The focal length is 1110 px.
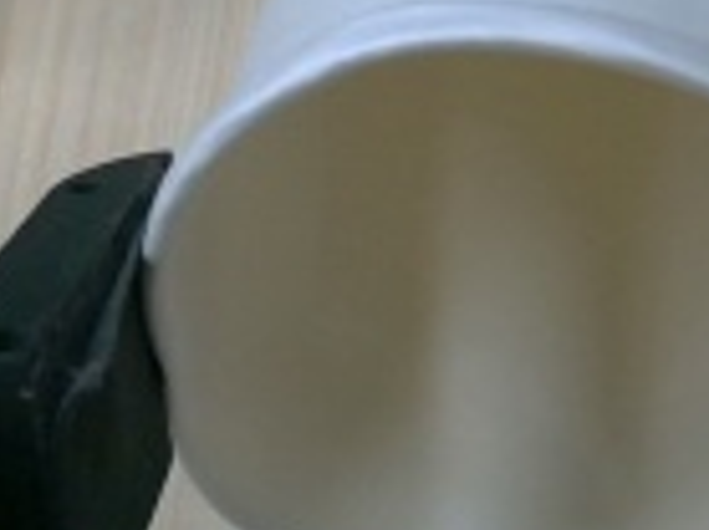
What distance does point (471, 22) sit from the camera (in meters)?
0.06

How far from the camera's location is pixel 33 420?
0.07 meters

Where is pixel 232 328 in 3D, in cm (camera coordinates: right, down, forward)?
(-0.9, 0.4, 8.1)

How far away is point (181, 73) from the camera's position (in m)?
0.23

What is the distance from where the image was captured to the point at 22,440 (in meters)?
0.07

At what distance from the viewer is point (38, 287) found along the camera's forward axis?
71 mm

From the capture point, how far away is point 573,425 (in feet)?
0.28

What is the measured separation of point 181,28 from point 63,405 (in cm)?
17.9

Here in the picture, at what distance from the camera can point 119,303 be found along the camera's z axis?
0.239ft

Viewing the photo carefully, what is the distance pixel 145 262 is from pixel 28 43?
0.19 m

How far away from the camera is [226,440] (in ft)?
0.27

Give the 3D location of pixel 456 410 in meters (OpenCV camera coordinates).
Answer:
(0.008, 0.011, 0.087)

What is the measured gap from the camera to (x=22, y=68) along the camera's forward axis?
0.25 metres

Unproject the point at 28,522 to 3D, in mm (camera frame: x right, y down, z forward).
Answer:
(-19, 15, 69)
